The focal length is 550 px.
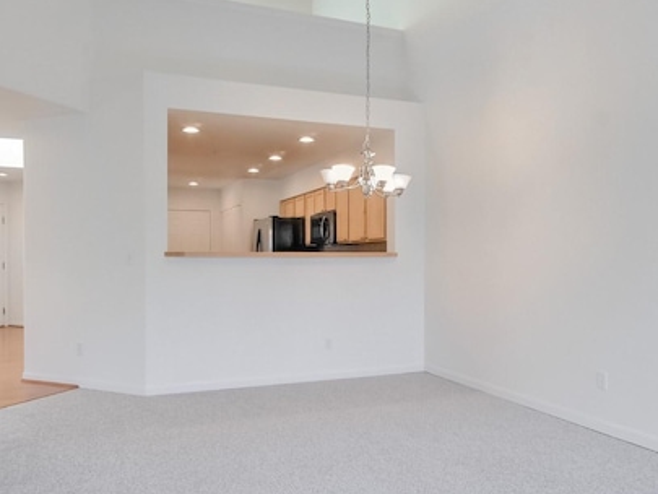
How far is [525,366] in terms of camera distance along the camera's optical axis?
13.7 ft

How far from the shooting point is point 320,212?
7.35m

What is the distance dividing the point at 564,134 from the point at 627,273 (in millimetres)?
1091

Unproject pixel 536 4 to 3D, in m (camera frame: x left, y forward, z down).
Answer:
(-1.55, 4.13, -1.81)

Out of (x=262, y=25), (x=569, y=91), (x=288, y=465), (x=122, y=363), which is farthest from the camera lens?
(x=262, y=25)

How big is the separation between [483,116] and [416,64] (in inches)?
52.7

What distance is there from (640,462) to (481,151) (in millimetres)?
2648

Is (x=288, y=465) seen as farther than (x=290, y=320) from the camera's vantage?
No

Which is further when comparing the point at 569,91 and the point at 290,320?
the point at 290,320

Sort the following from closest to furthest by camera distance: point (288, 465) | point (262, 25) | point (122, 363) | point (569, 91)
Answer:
point (288, 465), point (569, 91), point (122, 363), point (262, 25)

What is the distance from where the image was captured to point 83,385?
4.76m

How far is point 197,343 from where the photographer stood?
183 inches

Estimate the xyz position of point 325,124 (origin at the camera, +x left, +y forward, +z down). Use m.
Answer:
(0.03, 5.14, -1.15)

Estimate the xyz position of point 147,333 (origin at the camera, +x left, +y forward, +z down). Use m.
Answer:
(1.50, 4.46, 0.72)

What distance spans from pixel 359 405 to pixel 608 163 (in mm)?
2422

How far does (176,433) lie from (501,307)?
8.75ft

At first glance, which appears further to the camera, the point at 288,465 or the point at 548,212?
the point at 548,212

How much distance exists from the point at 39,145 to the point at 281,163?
3.16m

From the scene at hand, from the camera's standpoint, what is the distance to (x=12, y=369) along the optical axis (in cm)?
552

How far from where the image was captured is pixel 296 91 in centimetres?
499

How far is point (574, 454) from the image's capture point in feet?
10.2

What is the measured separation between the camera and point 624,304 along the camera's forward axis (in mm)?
3403

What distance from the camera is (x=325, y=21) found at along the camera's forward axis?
5687mm
